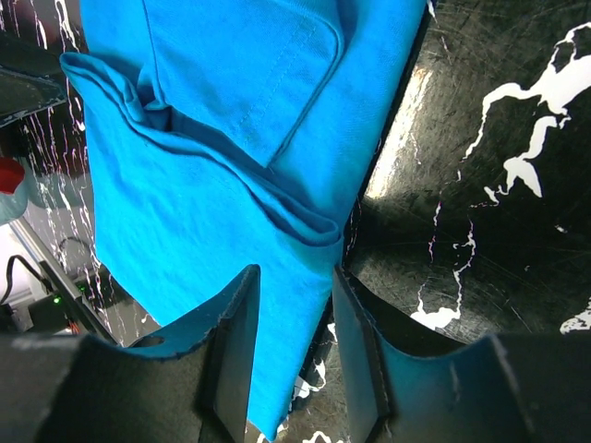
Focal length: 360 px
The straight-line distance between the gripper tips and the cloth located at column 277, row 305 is 4 cm.
